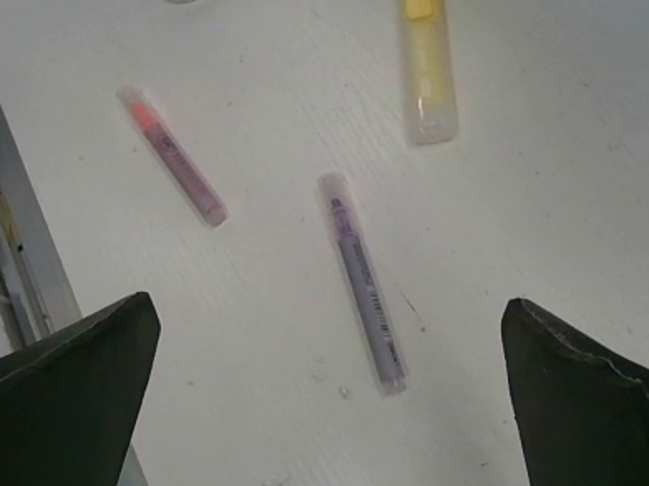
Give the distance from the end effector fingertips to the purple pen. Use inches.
Roughly 6.8 inches

